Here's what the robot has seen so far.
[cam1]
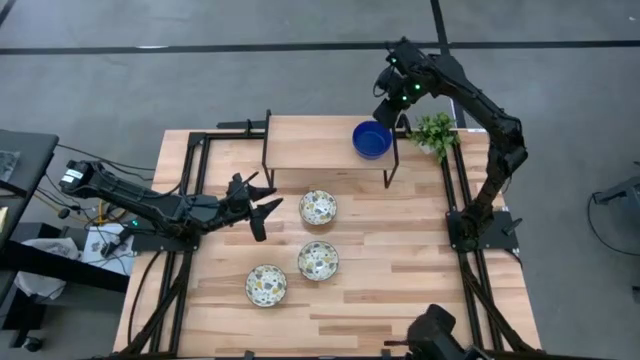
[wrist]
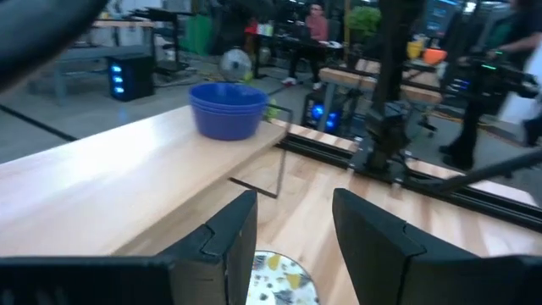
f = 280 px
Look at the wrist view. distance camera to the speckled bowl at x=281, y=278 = 34 centimetres
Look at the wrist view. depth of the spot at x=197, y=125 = 41 centimetres
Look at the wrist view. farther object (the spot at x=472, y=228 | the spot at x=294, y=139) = the spot at x=294, y=139
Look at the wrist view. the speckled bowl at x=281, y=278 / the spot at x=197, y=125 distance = 24 centimetres
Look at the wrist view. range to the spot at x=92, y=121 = 249 centimetres
